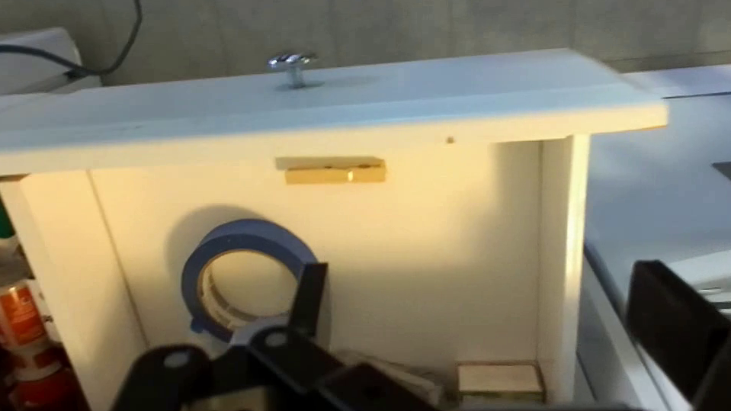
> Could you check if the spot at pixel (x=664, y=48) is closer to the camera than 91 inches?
yes
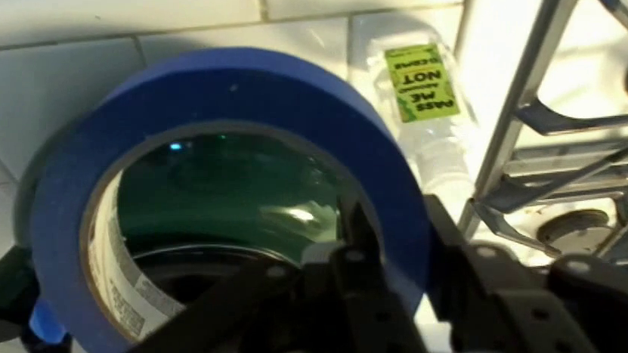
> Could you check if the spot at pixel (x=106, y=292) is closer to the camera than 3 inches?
no
